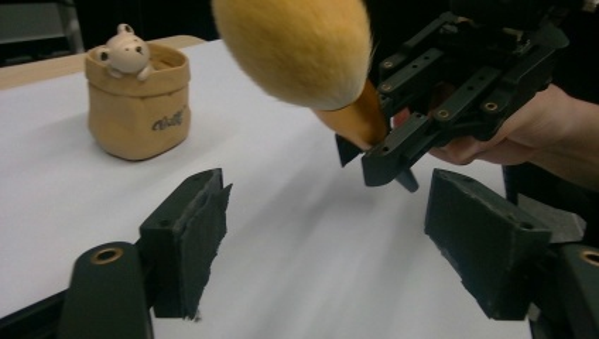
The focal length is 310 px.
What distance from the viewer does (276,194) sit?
0.268 m

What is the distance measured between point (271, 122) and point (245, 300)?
0.730 ft

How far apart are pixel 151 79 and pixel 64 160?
0.329ft

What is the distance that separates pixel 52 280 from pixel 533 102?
30.0 centimetres

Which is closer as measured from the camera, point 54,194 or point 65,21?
point 54,194

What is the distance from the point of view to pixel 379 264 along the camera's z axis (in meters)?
0.231

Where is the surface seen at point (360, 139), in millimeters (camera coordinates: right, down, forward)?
(32, -16, 159)

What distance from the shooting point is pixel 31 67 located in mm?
392

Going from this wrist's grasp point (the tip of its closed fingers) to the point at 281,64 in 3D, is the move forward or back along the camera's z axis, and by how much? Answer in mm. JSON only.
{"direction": "back", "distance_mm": 29}

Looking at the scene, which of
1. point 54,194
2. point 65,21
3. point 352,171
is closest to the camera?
point 54,194

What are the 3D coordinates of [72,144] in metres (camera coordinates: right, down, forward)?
(-0.196, -0.021, 0.262)

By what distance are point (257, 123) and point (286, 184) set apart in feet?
0.343

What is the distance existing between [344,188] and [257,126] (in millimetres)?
125

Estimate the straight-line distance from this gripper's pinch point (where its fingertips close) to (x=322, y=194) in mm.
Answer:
169

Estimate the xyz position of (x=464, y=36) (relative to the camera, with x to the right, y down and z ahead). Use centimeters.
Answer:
(9.7, -7.9, 18.0)

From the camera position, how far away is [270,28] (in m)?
0.079

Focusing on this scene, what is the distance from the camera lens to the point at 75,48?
149.4cm

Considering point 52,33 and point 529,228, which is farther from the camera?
point 52,33

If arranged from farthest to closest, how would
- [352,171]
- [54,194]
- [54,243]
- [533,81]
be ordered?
[352,171] → [54,194] → [54,243] → [533,81]

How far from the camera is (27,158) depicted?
0.238 metres

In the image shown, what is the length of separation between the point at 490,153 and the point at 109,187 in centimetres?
28.5

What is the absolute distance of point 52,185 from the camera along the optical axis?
8.81 inches

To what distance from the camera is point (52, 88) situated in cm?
32.4

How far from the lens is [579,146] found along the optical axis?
0.735 feet

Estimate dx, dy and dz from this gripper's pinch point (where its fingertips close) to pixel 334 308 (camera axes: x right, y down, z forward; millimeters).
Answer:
(13, 82, 82)

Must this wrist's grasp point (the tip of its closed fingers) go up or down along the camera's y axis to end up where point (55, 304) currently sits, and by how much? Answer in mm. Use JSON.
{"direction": "down", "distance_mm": 18}

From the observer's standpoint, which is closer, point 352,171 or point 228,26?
point 228,26
